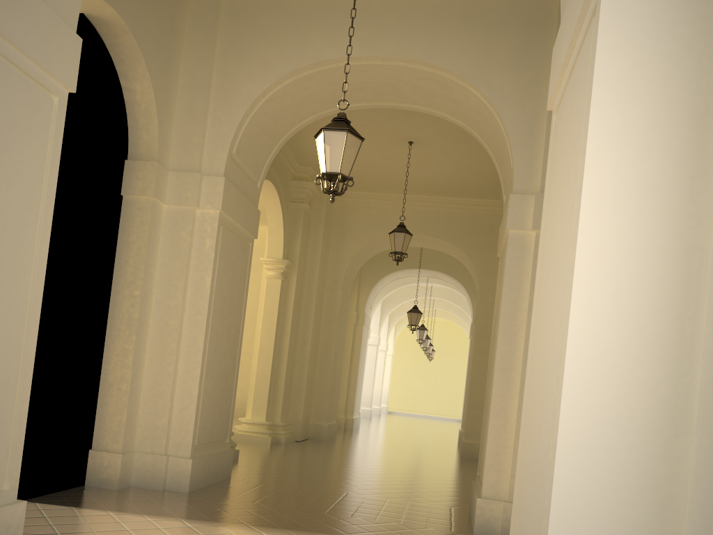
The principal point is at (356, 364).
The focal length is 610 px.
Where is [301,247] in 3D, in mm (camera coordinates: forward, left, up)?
(14650, 1330, 2814)

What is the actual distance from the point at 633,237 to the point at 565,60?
1489 mm

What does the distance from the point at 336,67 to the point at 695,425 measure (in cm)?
684

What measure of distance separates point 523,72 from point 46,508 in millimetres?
7152

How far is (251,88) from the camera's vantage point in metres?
7.76

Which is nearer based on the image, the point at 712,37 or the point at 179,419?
the point at 712,37

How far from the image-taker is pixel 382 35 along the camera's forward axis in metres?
7.53

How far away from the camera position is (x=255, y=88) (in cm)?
775

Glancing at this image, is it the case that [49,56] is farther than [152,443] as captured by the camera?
No

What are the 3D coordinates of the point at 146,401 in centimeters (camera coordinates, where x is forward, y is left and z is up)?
(766, 264, -46)

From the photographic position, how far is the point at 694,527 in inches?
97.6

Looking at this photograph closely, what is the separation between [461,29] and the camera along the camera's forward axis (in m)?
7.39

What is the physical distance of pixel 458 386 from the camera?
1648 inches

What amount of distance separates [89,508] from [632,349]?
5.57 m

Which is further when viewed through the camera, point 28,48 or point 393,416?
point 393,416

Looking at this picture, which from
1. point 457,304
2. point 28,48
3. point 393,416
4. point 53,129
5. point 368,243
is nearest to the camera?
point 28,48

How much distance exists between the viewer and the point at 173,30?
297 inches

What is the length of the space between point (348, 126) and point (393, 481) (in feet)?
20.7

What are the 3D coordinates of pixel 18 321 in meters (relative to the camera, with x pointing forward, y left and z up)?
(4.41, 2.44, 0.31)

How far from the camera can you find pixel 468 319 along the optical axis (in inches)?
1291

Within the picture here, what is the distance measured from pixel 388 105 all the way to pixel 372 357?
21051mm

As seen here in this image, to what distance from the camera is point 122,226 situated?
295 inches

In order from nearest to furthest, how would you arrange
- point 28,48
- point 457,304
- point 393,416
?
point 28,48 < point 457,304 < point 393,416
